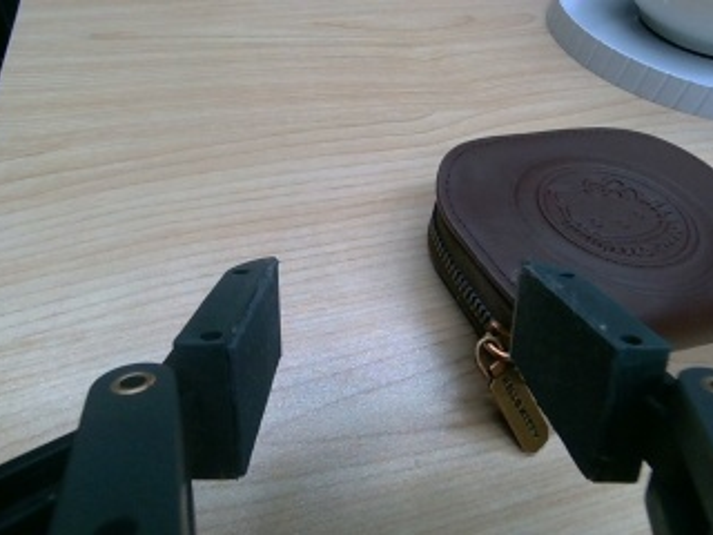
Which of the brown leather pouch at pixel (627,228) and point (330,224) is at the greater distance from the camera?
Point (330,224).
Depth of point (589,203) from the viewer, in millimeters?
153 mm.
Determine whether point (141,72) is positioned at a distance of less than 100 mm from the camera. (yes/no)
No.
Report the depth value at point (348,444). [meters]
0.128 m.
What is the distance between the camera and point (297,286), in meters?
0.159 m.
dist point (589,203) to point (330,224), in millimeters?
87 mm.
